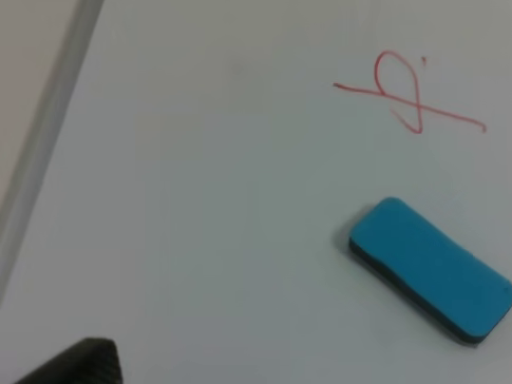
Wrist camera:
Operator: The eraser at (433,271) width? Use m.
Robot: It's about 0.05 m across.
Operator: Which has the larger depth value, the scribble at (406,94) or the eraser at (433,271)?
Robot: The scribble is farther.
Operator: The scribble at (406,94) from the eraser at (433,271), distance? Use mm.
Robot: Looks like 150 mm.
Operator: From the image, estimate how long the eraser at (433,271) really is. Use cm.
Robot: It measures roughly 11 cm.
